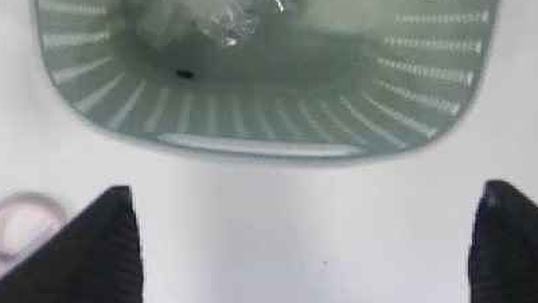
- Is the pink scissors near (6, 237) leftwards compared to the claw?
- yes
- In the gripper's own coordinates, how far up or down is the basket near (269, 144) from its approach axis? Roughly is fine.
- 2 in down
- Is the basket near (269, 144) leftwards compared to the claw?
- yes
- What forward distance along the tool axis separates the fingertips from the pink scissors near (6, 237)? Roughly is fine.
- 5 in
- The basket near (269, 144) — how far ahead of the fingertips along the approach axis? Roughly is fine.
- 4 in
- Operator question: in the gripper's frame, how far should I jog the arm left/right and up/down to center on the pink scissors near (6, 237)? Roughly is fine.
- 5 in to the left, 4 in down
